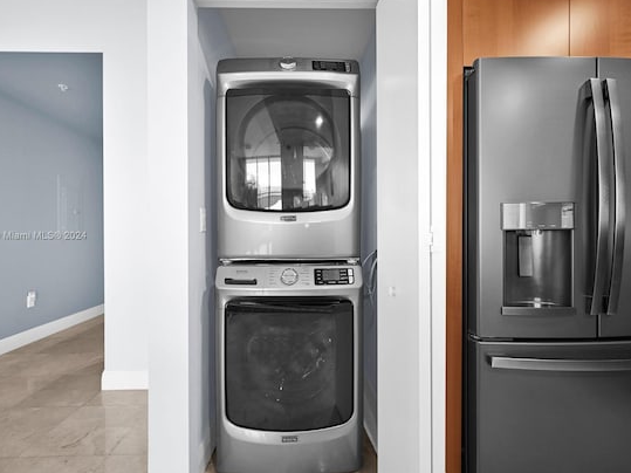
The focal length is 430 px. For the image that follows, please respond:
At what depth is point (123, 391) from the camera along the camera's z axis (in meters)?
3.09

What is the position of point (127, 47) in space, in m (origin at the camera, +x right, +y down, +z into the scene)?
(-1.38, -1.38, 3.14)

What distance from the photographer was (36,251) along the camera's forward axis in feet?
14.5

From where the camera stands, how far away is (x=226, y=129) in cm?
205

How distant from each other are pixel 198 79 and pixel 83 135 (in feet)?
12.3

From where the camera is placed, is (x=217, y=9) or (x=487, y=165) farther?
(x=217, y=9)

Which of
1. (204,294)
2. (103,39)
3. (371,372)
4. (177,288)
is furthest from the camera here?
(103,39)

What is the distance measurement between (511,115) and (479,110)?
0.10 m

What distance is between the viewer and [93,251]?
5582 mm

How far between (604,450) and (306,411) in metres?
1.16

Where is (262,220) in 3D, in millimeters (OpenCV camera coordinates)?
(-251, -75, 2056)

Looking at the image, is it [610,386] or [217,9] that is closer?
[610,386]

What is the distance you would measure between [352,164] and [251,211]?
539 mm

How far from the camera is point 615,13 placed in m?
1.46

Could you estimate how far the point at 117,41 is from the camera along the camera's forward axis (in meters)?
3.13

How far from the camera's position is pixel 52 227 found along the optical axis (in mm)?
4520

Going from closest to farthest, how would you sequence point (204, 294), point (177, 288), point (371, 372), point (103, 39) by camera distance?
point (177, 288)
point (204, 294)
point (371, 372)
point (103, 39)

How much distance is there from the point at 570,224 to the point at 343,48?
7.00 ft

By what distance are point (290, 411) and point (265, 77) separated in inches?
61.4

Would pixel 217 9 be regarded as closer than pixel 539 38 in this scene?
No

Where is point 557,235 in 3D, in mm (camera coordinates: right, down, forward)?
(763, -2, 1371)

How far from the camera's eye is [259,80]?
79.9 inches

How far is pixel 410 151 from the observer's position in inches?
51.5
